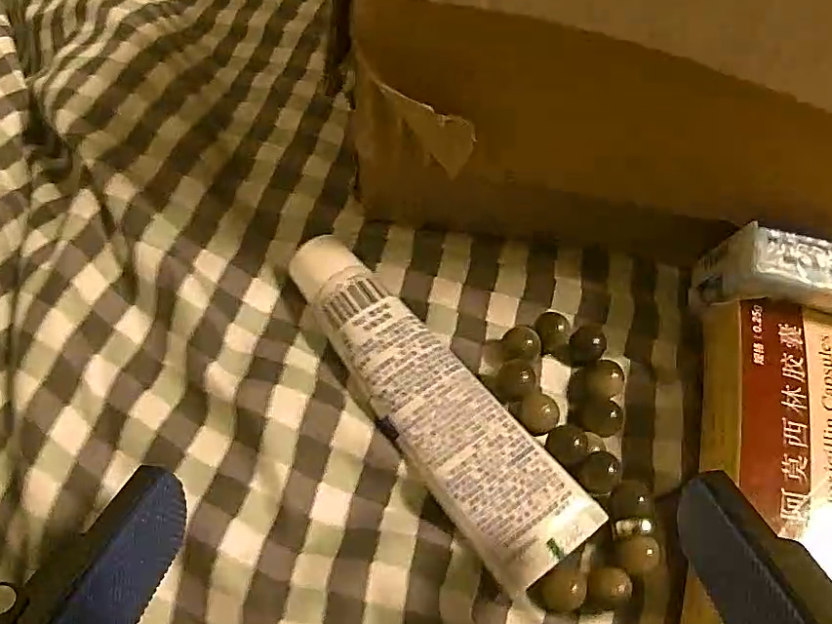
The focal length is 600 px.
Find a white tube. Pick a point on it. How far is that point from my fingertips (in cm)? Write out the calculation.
Where the fingertips would meet: pixel (434, 456), depth: about 13.1 cm
White tube: pixel (489, 472), depth: about 14.4 cm
Forward = object depth - fingertip depth = 14.4 - 13.1 = 1.3 cm
Right of the fingertips: about 1.4 cm
Down from the fingertips: about 0.8 cm
Distance = sqrt(forward^2 + right^2 + down^2) = sqrt(1.3^2 + 1.4^2 + 0.8^2) = 2.1 cm
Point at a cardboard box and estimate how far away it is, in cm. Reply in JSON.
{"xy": [808, 398], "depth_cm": 14.5}
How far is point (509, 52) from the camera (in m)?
0.12
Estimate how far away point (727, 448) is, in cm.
14.6
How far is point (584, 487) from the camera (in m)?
0.15
